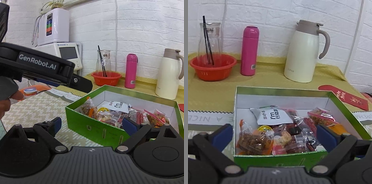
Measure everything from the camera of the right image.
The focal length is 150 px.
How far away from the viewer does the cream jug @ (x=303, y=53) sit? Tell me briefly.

Measured from the camera, the cream jug @ (x=303, y=53) is 57.6cm away.

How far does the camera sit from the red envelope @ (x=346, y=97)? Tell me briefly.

The red envelope @ (x=346, y=97) appears at a camera distance of 57.6cm.

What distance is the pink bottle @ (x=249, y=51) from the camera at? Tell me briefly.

The pink bottle @ (x=249, y=51) appears at a camera distance of 55.4cm.

